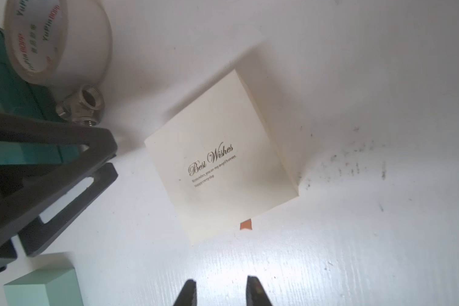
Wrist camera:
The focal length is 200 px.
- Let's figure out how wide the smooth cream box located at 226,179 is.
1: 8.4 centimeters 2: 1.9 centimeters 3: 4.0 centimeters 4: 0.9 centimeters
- 1
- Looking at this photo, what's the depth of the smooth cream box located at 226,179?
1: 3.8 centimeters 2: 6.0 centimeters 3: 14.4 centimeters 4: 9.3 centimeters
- 3
